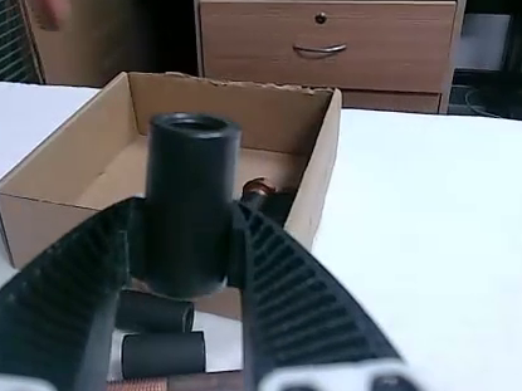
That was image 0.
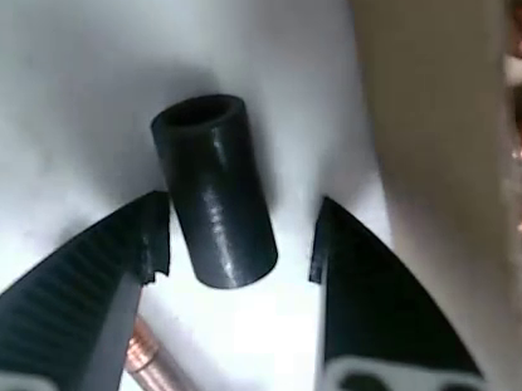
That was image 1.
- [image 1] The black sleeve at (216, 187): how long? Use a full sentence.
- The real-world length of the black sleeve at (216, 187) comes to approximately 4 centimeters.
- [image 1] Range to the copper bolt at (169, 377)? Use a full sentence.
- From the look of it, the copper bolt at (169, 377) is 14 centimeters from the camera.
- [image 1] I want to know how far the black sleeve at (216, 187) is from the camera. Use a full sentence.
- Seen from the camera, the black sleeve at (216, 187) lies at a depth of 12 centimeters.
